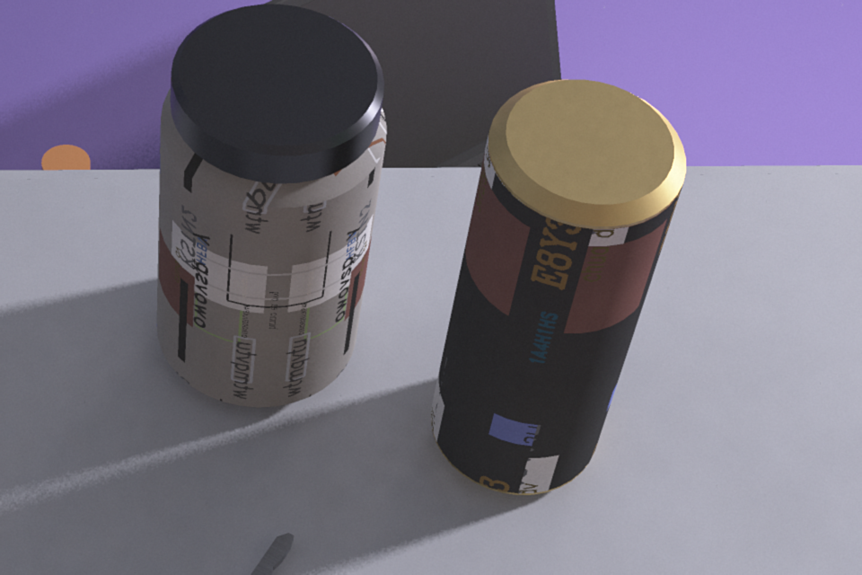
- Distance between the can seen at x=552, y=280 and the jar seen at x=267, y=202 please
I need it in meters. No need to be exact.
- 0.08m
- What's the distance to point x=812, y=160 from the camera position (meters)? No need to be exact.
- 1.53m
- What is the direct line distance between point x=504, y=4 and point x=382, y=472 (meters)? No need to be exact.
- 0.88m
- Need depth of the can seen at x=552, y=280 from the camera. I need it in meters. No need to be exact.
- 0.51m
